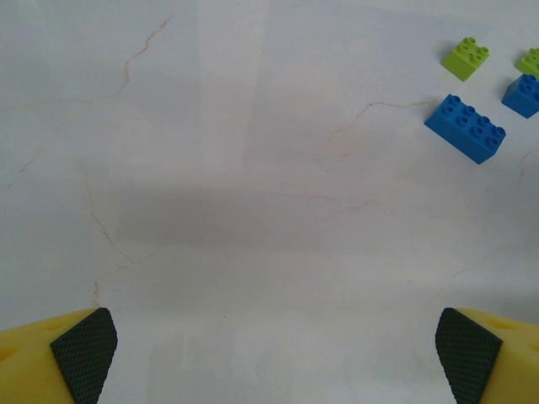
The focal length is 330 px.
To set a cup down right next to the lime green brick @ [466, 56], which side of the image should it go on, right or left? right
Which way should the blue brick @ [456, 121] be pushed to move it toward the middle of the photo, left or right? left
